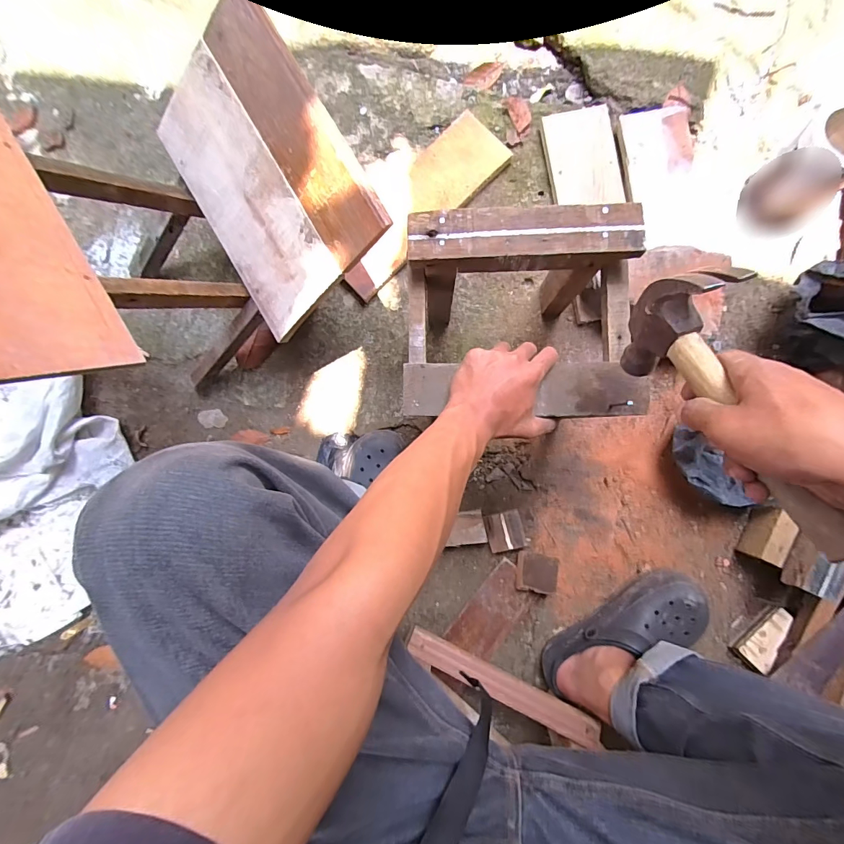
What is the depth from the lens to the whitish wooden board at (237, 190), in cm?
53.0
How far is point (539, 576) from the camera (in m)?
0.645
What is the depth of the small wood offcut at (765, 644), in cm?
64.1
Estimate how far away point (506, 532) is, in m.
0.671
